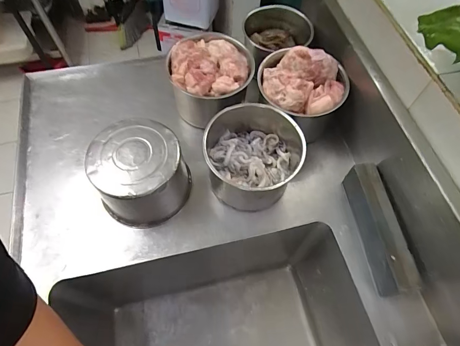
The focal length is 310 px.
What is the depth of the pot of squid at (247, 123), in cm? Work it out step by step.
Opposite edges: (254, 102), (254, 211)
True size ≈ 20.4 cm
Apparent size = 211 − 102 = 109 px
Distance from the camera = focal length × true size ÷ apparent size = 310 × 20.4 ÷ 109 = 58.0 cm
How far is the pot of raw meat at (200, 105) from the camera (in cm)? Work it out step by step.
Opposite edges: (204, 32), (204, 128)
True size ≈ 20.5 cm
Apparent size = 128 − 32 = 96 px
Distance from the camera = focal length × true size ÷ apparent size = 310 × 20.5 ÷ 96 = 66.2 cm
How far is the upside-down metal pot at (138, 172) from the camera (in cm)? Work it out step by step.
Opposite edges: (138, 117), (138, 227)
True size ≈ 20.1 cm
Apparent size = 227 − 117 = 110 px
Distance from the camera = focal length × true size ÷ apparent size = 310 × 20.1 ÷ 110 = 56.6 cm
